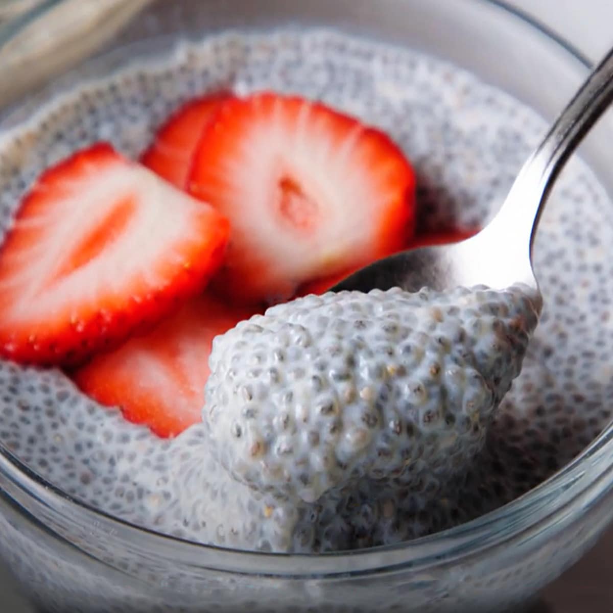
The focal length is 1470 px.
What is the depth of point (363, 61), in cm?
20.0
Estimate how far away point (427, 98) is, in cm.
19.4
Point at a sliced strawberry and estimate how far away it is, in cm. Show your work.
Location: (300, 192)
Edges: (193, 168), (411, 218)
Apparent size = sqrt((411 - 193)^2 + (218 - 168)^2) = 224 px
True size ≈ 2.8 cm
Depth = focal length * true size / apparent size = 1470 * 2.8 / 224 = 18.4 cm
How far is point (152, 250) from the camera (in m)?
0.173
